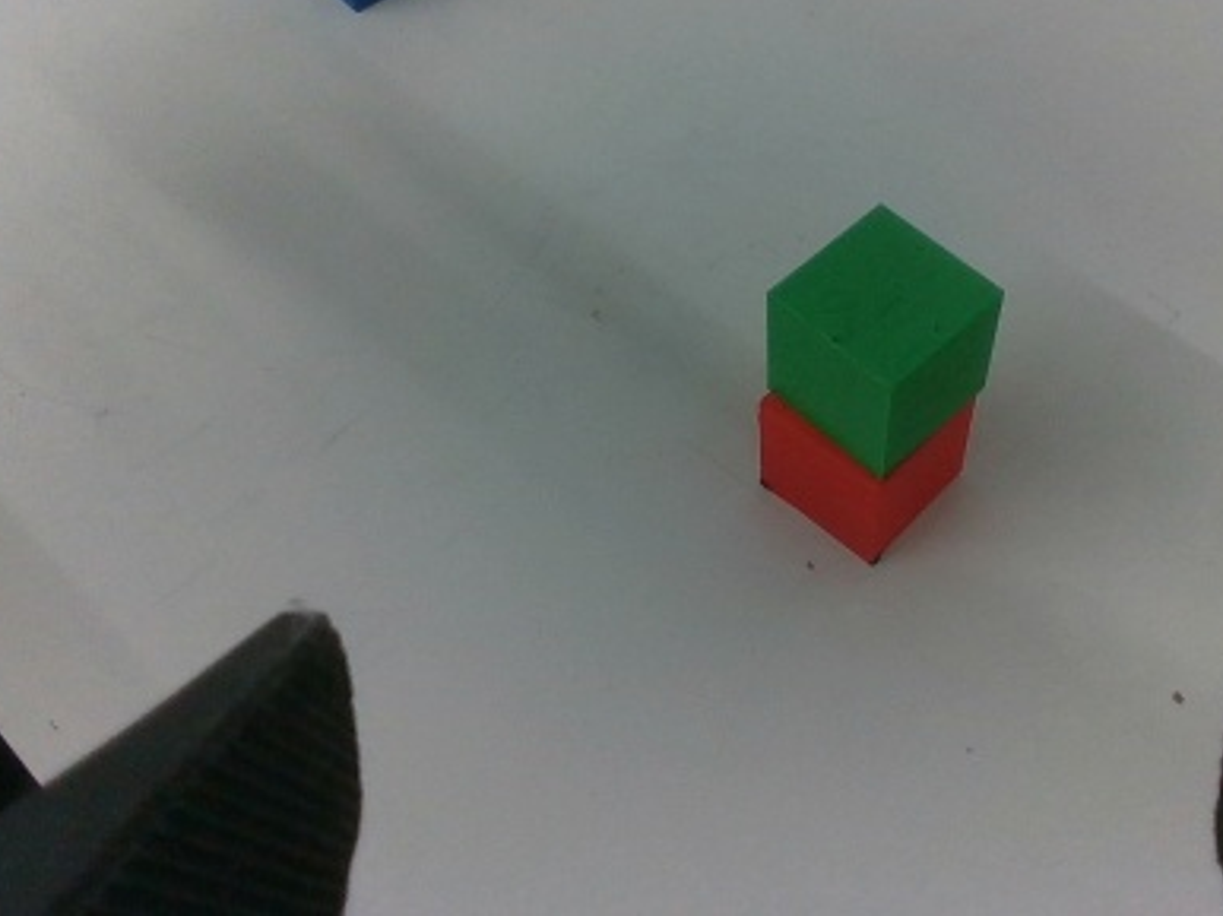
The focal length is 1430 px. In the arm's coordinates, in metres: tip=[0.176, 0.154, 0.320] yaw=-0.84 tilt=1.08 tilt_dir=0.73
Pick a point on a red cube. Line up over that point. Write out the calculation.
Red cube: pixel (857, 480)
Spot straight below the gripper: below the picture
Offset right in the picture ≈ 0.037 m
Offset up in the picture ≈ 0.212 m
Picture right, in the arm's axes = (cos(yaw), sin(yaw)) = (cos(-0.84), sin(-0.84)) = (0.667, -0.745)
Picture up, in the arm's axes = (-sin(yaw), cos(yaw)) = (0.745, 0.667)
Move = offset right × picture right + offset up × picture up = 0.037 × (0.667, -0.745) + 0.212 × (0.745, 0.667) = (0.183, 0.114) m
New position = tip + move = (0.176, 0.154) + (0.183, 0.114) = (0.359, 0.268) m
Length of the move = √(0.183² + 0.114²) = 0.216 m
Lined up already (within 0.02 m)? 0.216 ≥ 0.02, so no
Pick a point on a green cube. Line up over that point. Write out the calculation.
Green cube: pixel (882, 331)
Spot straight below the gripper: below the picture
Offset right in the picture ≈ 0.041 m
Offset up in the picture ≈ 0.220 m
Picture right, in the arm's axes = (cos(yaw), sin(yaw)) = (cos(-0.84), sin(-0.84)) = (0.667, -0.745)
Picture up, in the arm's axes = (-sin(yaw), cos(yaw)) = (0.745, 0.667)
Move = offset right × picture right + offset up × picture up = 0.041 × (0.667, -0.745) + 0.220 × (0.745, 0.667) = (0.191, 0.116) m
New position = tip + move = (0.176, 0.154) + (0.191, 0.116) = (0.367, 0.270) m
Length of the move = √(0.191² + 0.116²) = 0.223 m
Lined up already (within 0.02 m)? 0.223 ≥ 0.02, so no
